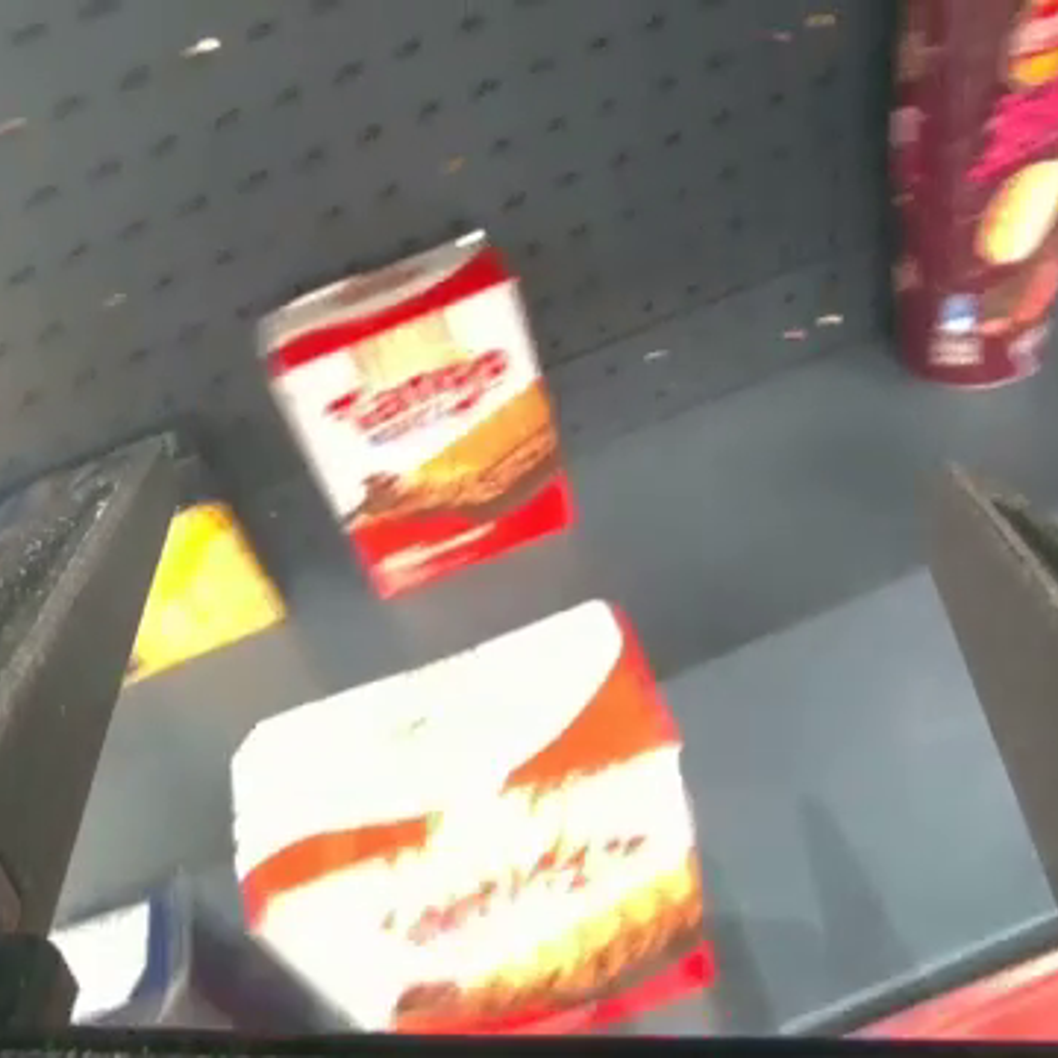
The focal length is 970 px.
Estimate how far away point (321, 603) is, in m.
0.464
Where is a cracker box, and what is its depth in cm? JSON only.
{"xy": [398, 351], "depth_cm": 37.1}
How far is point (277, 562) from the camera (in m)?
0.481
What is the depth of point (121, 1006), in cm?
22.3
